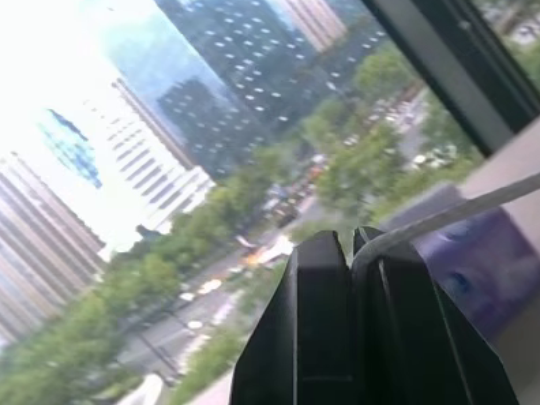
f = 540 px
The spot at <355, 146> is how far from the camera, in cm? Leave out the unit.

100.7

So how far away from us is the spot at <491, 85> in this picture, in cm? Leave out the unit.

101.4

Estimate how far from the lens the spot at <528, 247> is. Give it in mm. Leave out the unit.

360

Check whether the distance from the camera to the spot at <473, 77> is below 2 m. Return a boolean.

True

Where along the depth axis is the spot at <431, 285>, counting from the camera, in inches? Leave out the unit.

2.8

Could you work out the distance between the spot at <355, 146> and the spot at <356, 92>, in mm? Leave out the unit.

101

